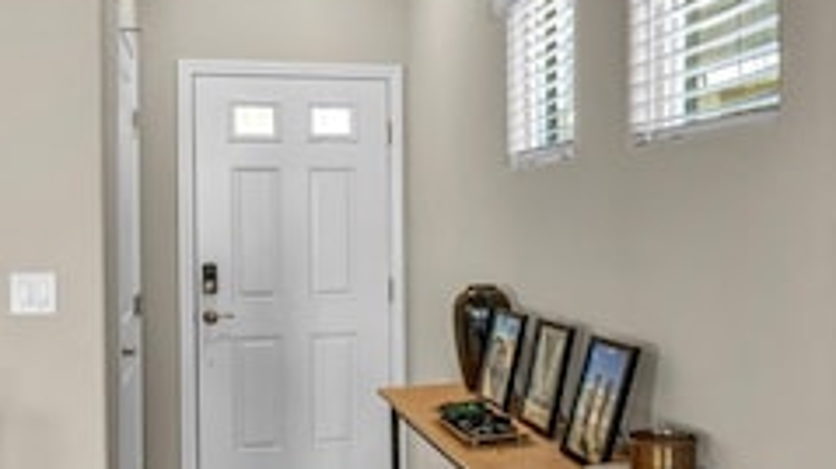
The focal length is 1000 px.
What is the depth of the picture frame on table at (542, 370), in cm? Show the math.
Opposite edges: (558, 321), (532, 432)
Physical size ≈ 31.1 cm
Size in the image = √((558 - 532)² + (432 - 321)²) = 114 px
Distance from the camera = focal length · physical size / size in the image = 1000 · 31.1 / 114 = 272.8 cm
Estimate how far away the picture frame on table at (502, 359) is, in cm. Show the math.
Opposite edges: (513, 309), (492, 404)
Physical size ≈ 29.9 cm
Size in the image = √((513 - 492)² + (404 - 309)²) = 97 px
Distance from the camera = focal length · physical size / size in the image = 1000 · 29.9 / 97 = 308.2 cm
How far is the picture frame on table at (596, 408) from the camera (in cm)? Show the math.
Opposite edges: (618, 339), (585, 465)
Physical size ≈ 30.4 cm
Size in the image = √((618 - 585)² + (465 - 339)²) = 130 px
Distance from the camera = focal length · physical size / size in the image = 1000 · 30.4 / 130 = 233.8 cm
